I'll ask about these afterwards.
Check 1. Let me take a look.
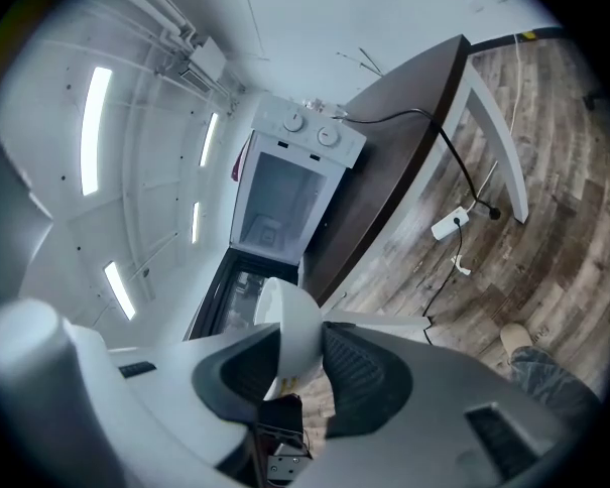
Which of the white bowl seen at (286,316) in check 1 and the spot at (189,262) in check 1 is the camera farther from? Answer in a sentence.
Looking at the white bowl seen at (286,316) in check 1 and the spot at (189,262) in check 1, the one further back is the spot at (189,262) in check 1.
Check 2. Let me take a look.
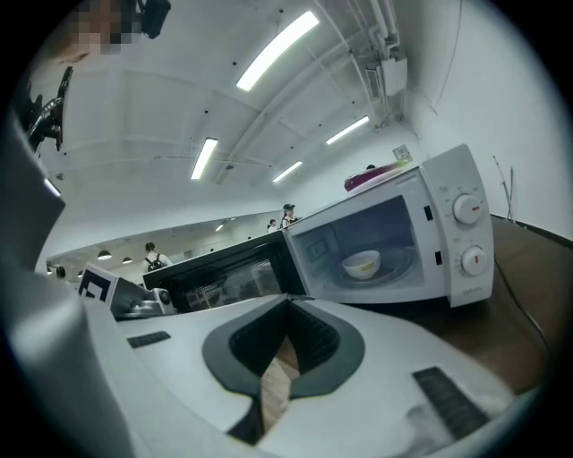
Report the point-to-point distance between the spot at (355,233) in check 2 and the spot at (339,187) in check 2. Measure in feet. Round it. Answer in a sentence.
The estimated distance from the spot at (339,187) in check 2 to the spot at (355,233) in check 2 is 13 feet.
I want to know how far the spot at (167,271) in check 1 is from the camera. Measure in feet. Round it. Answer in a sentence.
The spot at (167,271) in check 1 lies at roughly 11 feet from the camera.
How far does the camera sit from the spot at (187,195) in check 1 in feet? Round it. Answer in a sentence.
The z-distance from the camera to the spot at (187,195) in check 1 is 11 feet.
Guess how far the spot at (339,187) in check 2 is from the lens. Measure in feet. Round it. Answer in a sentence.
Relative to the camera, the spot at (339,187) in check 2 sits at a depth of 13 feet.
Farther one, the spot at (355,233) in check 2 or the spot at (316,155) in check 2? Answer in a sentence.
Of the spot at (355,233) in check 2 and the spot at (316,155) in check 2, the more distant from the viewpoint is the spot at (316,155) in check 2.
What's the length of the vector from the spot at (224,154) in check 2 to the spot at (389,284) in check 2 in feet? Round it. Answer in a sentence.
Measured in 3D, the distance from the spot at (224,154) in check 2 to the spot at (389,284) in check 2 is 13 feet.
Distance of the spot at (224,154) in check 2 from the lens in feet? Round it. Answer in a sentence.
Looking through the camera, the spot at (224,154) in check 2 is about 10 feet away.
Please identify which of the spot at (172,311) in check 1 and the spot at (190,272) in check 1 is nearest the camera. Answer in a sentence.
Between the spot at (172,311) in check 1 and the spot at (190,272) in check 1, the one closer to the camera is the spot at (172,311) in check 1.
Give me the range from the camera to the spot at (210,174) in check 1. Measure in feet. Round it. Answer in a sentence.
The picture puts the spot at (210,174) in check 1 at a depth of 12 feet.
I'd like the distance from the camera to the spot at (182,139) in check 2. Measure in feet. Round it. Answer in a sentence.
From where the picture was taken, the spot at (182,139) in check 2 is about 7 feet away.
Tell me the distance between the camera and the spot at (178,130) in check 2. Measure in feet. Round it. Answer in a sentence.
From where the picture was taken, the spot at (178,130) in check 2 is about 6 feet away.
